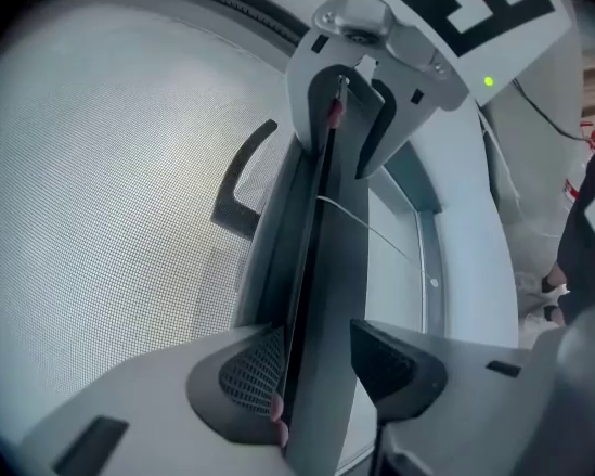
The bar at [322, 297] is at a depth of 108 mm.
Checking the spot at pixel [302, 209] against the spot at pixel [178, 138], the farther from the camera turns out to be the spot at pixel [178, 138].
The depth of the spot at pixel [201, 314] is 130 mm.
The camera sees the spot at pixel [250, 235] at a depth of 146 mm.
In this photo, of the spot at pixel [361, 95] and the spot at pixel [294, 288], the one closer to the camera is the spot at pixel [294, 288].
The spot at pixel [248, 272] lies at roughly 98 mm from the camera.
